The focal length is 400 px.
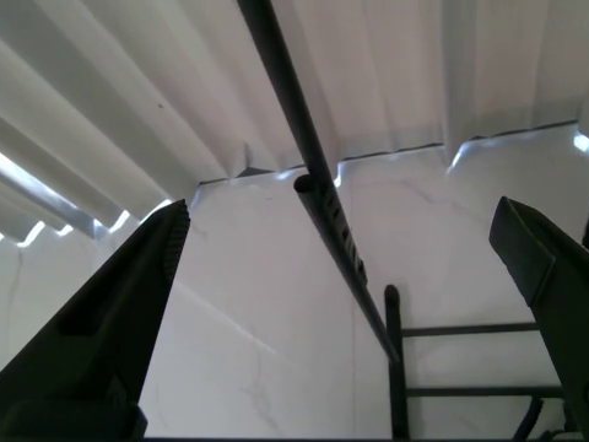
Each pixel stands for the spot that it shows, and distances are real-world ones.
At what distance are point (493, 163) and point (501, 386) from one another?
64.4 cm

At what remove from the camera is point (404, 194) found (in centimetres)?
123.6

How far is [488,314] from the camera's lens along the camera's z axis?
983 millimetres

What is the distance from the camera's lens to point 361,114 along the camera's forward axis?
1.197 meters

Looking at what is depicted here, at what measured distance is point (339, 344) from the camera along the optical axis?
105.8 cm

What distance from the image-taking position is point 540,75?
1.031 meters

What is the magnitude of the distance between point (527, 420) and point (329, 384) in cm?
45.2

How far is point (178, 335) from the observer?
48.02 inches

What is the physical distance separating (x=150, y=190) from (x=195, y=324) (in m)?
0.514

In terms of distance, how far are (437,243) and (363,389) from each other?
1.483 feet

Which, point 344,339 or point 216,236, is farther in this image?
point 216,236

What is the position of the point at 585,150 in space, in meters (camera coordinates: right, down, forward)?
(0.849, -0.205, 1.111)

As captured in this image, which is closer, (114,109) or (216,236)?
(114,109)

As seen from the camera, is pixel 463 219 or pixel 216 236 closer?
pixel 463 219

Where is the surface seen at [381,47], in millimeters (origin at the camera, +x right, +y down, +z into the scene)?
(220, -438, 992)

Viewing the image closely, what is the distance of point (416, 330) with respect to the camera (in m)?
1.017

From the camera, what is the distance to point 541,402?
0.836 meters

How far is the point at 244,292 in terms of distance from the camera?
1.228 meters

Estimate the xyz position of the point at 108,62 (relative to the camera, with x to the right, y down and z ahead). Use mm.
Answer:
(-479, -411, 1041)

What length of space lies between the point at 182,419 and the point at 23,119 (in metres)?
0.931

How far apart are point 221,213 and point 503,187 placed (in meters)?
0.916
